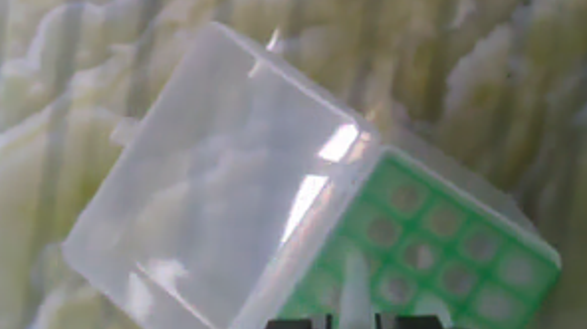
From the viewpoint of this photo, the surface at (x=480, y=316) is 13.9in away.
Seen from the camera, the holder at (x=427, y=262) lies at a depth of 13.8in.
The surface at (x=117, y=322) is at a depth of 20.3in.
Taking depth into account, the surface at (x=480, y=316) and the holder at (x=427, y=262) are 1.2in apart.
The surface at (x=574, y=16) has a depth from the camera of 17.9in.
